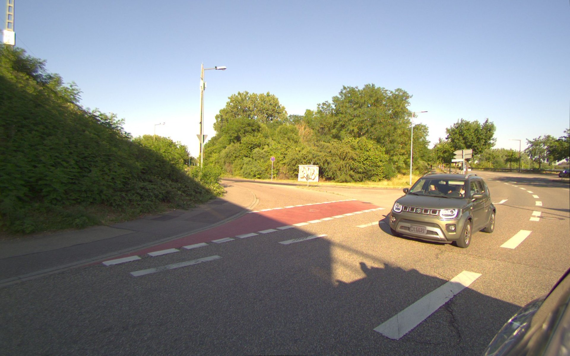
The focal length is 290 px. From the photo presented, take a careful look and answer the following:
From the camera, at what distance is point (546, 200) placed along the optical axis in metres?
16.2

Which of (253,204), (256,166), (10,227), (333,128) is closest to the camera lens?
(10,227)

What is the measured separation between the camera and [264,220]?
9.01 metres

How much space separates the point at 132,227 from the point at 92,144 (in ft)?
11.7

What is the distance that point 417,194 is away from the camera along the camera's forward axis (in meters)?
7.22

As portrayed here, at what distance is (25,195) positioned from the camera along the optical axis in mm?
7095

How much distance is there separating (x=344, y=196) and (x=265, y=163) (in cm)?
2582

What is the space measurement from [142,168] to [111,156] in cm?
201

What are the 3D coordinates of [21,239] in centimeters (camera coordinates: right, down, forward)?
(-514, 124, 582)

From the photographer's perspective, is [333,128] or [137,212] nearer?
[137,212]

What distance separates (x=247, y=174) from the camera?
41391mm

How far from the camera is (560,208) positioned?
13016 millimetres

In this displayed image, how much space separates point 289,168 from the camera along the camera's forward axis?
1573 inches

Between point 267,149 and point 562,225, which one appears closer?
point 562,225

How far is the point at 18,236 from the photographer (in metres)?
6.01

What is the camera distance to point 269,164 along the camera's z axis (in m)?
41.1

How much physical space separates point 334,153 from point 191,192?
26.7 meters

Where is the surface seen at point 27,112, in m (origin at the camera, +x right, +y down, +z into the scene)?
(-7.57, -1.78, 8.78)

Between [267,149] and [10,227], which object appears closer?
[10,227]

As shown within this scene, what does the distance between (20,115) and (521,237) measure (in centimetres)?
1385

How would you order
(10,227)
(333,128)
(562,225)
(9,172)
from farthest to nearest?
(333,128) > (562,225) > (9,172) > (10,227)

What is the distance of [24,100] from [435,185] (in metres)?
12.8

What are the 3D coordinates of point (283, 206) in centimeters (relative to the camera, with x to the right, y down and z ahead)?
(11, 128, 1224)
